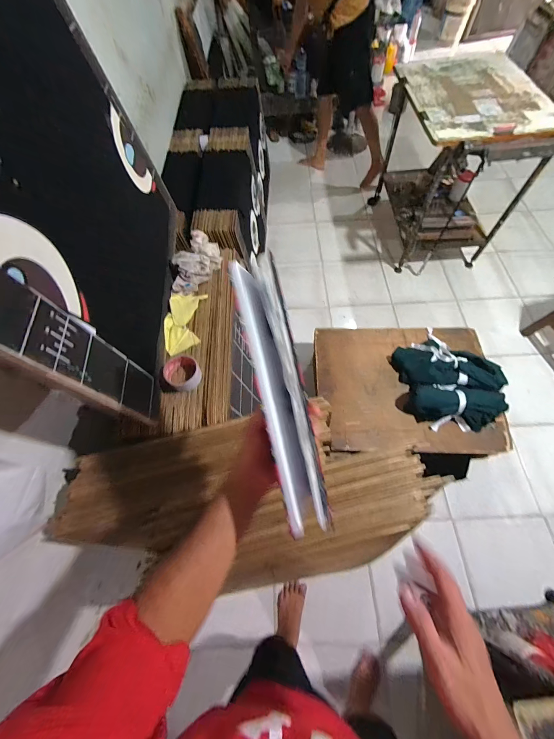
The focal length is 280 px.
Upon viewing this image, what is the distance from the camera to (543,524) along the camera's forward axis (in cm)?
123.9

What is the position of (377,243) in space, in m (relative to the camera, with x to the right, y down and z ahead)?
(0.724, -0.909, 2.058)

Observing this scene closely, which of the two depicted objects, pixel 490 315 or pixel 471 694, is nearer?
pixel 471 694

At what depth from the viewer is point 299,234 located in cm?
216.3

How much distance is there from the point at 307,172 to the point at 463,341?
1.993m

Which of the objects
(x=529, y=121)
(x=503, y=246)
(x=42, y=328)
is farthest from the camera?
(x=503, y=246)

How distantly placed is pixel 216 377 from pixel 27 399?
42.9 centimetres

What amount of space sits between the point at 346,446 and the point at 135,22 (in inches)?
82.39

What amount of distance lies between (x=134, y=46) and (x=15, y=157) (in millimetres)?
1401

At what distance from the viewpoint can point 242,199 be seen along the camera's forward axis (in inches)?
60.82

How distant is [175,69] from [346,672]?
3225 mm

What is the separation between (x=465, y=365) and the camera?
3.921ft

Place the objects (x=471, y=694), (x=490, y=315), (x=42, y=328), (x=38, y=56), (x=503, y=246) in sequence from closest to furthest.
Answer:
(x=471, y=694) → (x=42, y=328) → (x=38, y=56) → (x=490, y=315) → (x=503, y=246)

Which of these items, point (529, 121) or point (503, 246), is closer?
point (529, 121)

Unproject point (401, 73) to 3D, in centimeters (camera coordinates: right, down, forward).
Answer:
(69.2, -164.3, 158.1)

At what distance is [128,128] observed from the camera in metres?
0.758

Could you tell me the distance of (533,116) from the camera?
4.152ft

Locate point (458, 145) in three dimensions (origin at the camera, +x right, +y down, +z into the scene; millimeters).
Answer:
(773, -954, 1212)

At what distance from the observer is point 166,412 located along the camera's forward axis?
0.693m

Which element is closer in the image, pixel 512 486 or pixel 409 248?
pixel 512 486

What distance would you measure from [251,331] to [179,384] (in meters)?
0.450

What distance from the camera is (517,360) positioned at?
61.60 inches

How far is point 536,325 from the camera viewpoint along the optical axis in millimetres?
1662
